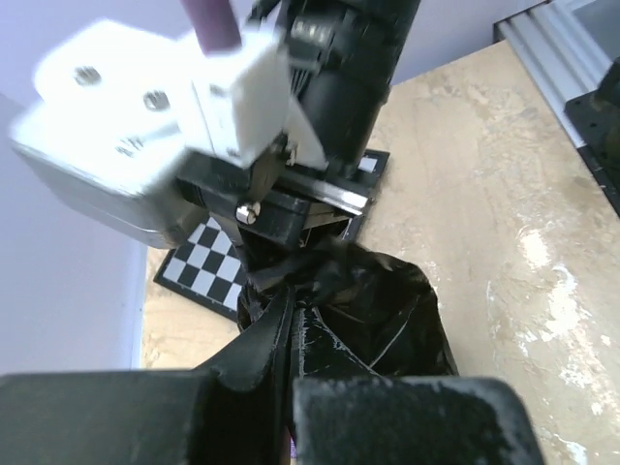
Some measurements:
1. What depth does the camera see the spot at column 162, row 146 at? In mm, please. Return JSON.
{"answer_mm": 84}
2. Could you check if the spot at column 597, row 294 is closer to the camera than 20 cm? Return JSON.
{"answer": false}
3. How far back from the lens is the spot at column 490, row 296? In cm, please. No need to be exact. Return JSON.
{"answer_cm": 45}
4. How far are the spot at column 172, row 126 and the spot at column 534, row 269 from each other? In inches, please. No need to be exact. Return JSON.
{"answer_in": 18}
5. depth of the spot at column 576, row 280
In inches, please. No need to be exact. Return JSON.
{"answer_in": 17}
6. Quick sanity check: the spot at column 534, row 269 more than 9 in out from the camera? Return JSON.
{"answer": true}
